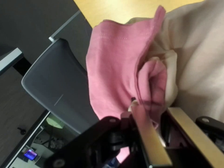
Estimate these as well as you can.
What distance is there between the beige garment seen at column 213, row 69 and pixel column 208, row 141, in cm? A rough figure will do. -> approx. 8 centimeters
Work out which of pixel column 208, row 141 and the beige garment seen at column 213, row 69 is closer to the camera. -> pixel column 208, row 141
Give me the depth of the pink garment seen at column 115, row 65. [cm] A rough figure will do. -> approx. 16 centimeters
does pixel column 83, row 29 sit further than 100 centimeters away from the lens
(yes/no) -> yes
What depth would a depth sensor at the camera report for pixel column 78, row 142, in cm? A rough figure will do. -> approx. 9 centimeters
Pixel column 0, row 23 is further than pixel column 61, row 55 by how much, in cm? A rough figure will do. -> approx. 155 centimeters
